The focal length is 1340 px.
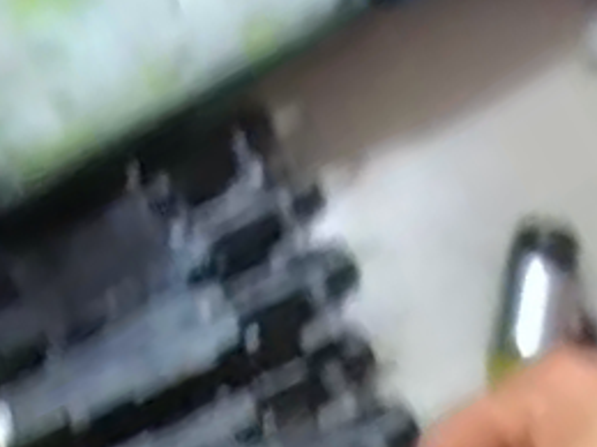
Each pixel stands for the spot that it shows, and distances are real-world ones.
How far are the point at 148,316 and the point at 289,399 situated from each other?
0.053 m

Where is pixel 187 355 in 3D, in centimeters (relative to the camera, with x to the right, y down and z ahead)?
(-3.1, 3.7, 37.8)

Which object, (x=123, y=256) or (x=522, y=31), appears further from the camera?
(x=522, y=31)

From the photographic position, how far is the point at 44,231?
0.396 meters

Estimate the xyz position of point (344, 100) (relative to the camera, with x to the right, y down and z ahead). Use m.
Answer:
(0.016, -0.043, 0.471)

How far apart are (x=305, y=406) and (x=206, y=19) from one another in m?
0.123

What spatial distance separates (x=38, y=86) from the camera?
409mm

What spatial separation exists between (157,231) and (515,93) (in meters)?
0.149

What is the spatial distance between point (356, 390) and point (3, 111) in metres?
0.136

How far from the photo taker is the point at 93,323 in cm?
38.4

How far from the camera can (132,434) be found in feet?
1.259

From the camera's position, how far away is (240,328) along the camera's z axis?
390mm

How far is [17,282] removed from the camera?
15.33 inches

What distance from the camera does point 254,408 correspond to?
38.9 cm

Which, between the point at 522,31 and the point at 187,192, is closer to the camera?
the point at 187,192

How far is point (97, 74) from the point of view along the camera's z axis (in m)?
0.410

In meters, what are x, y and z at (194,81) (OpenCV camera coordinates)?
(-0.032, -0.044, 0.411)

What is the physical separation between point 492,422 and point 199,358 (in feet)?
0.278

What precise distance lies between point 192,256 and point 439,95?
129mm

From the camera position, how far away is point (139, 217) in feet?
1.299
